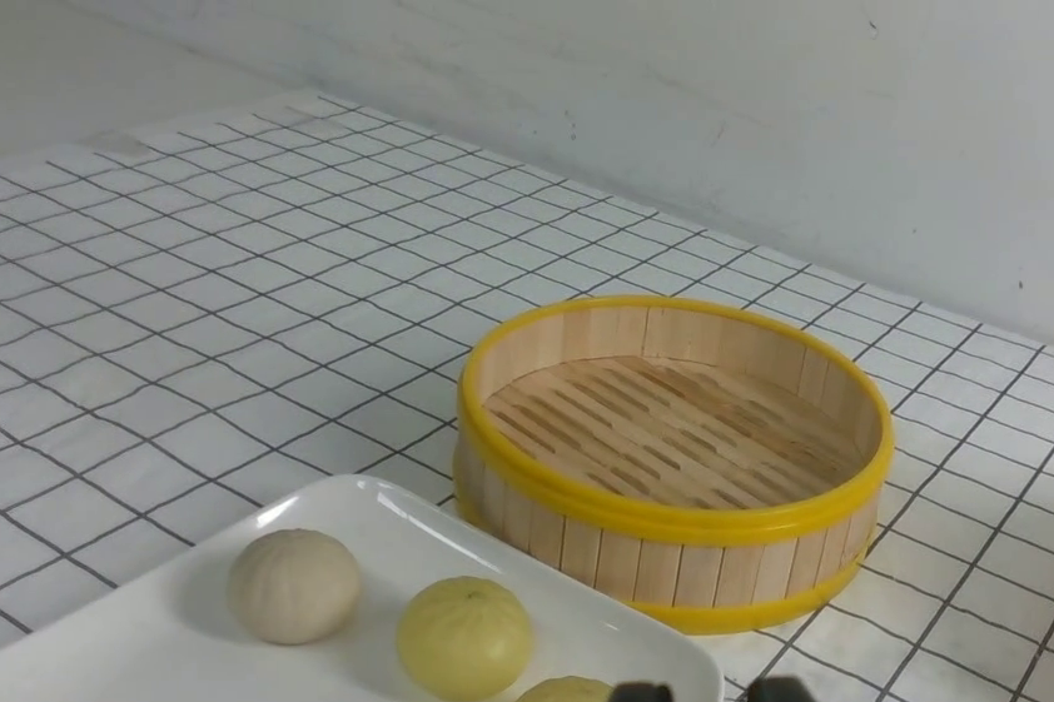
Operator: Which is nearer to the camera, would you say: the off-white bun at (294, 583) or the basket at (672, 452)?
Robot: the off-white bun
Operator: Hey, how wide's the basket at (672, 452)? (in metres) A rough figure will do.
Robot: 0.22 m
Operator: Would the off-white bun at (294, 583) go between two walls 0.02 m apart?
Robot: nope
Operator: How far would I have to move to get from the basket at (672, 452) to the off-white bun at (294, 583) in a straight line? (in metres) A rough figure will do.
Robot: 0.21 m
